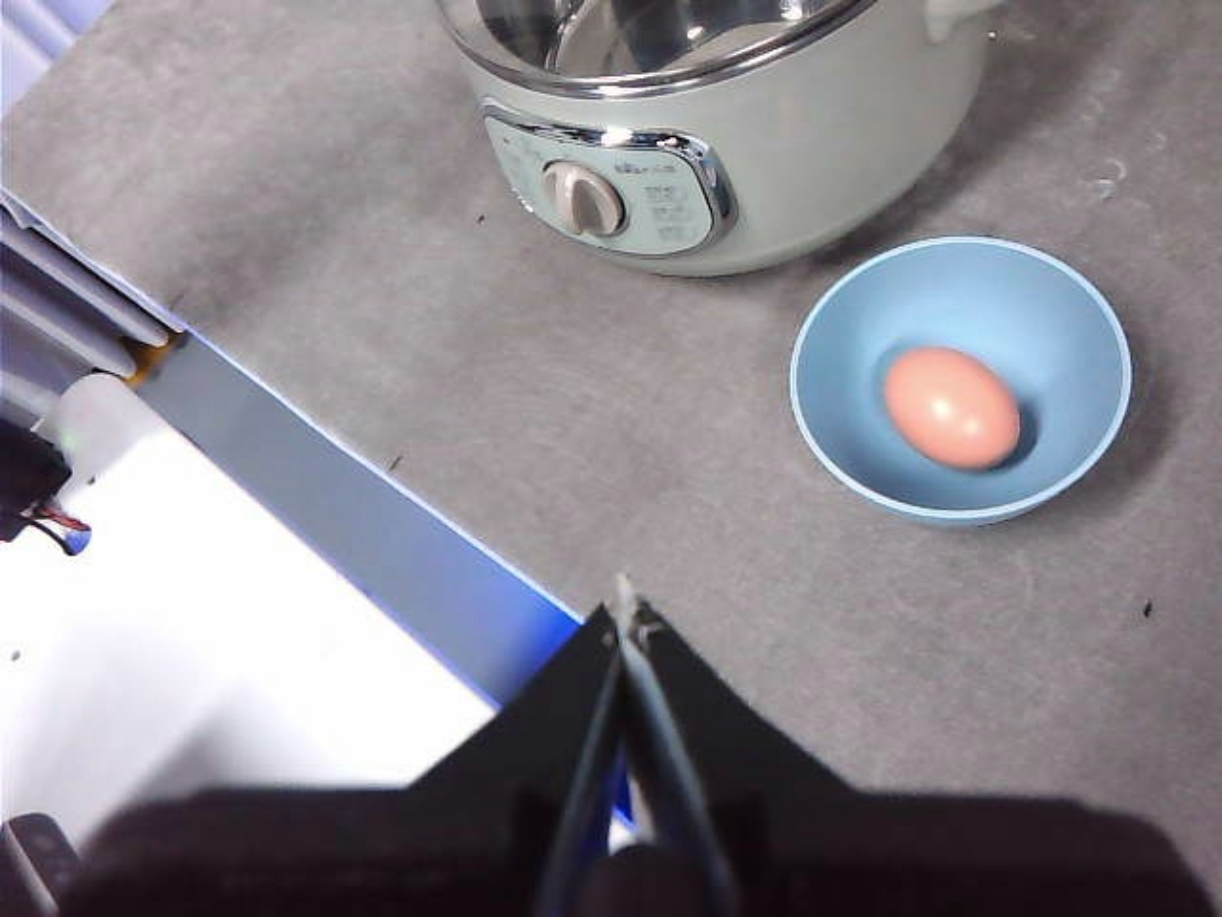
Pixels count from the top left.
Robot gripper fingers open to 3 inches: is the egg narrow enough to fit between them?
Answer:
yes
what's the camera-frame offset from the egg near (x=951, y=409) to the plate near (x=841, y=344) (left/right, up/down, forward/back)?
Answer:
1.5 inches to the left / 1.1 inches up / 1.0 inches forward
